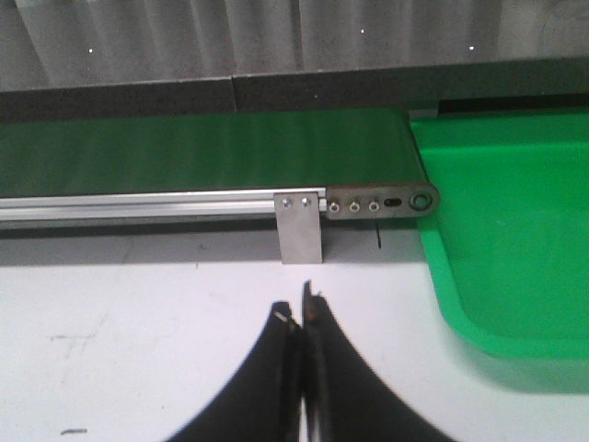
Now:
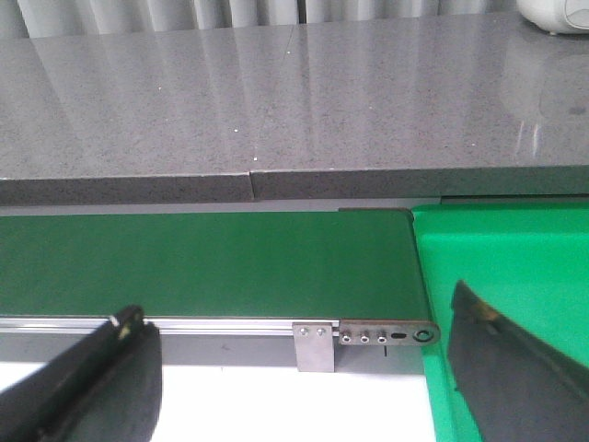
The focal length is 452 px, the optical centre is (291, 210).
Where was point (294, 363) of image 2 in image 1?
[279, 255]
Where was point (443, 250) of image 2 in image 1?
[442, 160]
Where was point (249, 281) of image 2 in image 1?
[227, 163]
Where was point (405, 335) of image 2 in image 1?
[400, 202]
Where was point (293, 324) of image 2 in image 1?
[274, 195]
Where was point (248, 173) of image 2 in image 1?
[230, 78]
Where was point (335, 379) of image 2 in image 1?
[324, 269]
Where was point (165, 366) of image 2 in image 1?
[132, 265]
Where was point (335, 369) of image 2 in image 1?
[323, 259]
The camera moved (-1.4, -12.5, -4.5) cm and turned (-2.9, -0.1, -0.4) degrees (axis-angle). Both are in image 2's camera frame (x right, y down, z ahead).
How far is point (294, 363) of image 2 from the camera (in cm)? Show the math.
In image 1: (279, 255)
Lens distortion: small
Corrected for the turn = (279, 255) rotated by (2.9, 0.1, 0.4) degrees = (280, 232)
Parallax in y = 232 - 363 = -131 px
Pixels from centre = 232 - 210 = 22 px
Depth = (focal length × move down - pixels from centre × move ahead) / parallax = (452 × (-12.5) - 22 × (-4.5)) / (-131) = (-5650 - (-99)) / (-131) = -5551 / (-131) = 42.4 cm
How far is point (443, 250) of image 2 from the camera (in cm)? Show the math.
In image 1: (442, 160)
Lens distortion: small
Corrected for the turn = (442, 160) rotated by (2.9, 0.1, 0.4) degrees = (444, 138)
Parallax in y = 138 - 250 = -112 px
Pixels from centre = 138 - 210 = -72 px
Depth = (focal length × move down - pixels from centre × move ahead) / parallax = (452 × (-12.5) - (-72) × (-4.5)) / (-112) = (-5650 - 324) / (-112) = -5974 / (-112) = 53.3 cm
